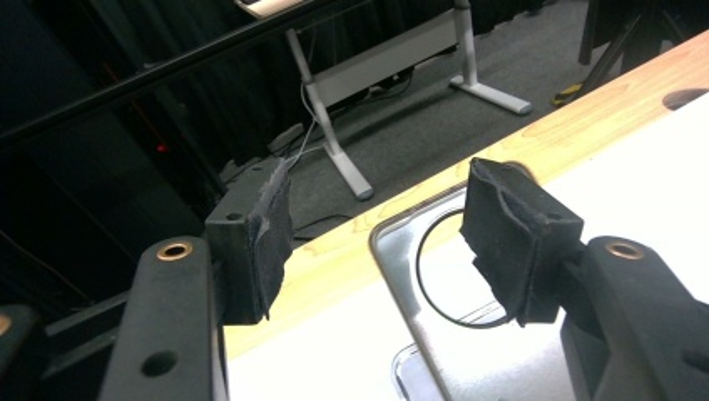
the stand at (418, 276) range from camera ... 16 centimeters
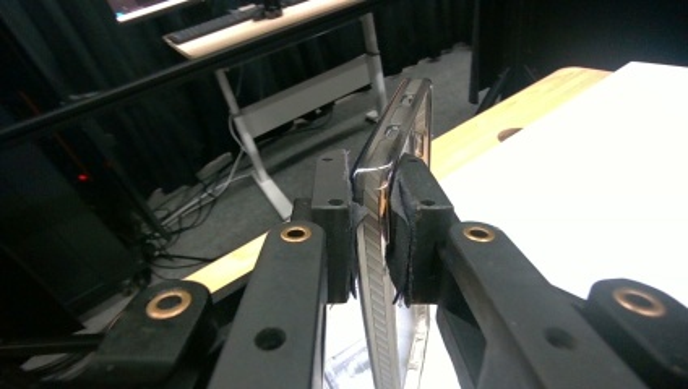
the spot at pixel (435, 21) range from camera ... 240 centimeters
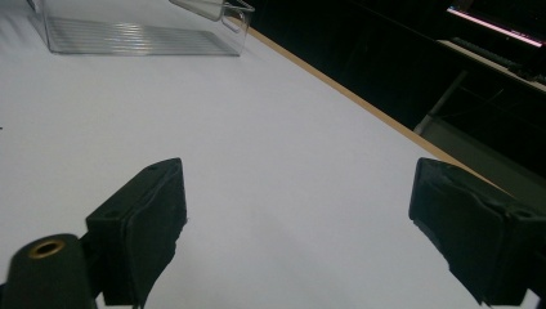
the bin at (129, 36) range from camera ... 37 centimeters
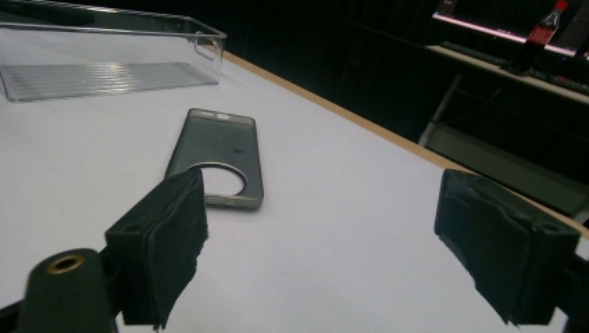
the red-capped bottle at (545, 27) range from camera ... 102 centimeters
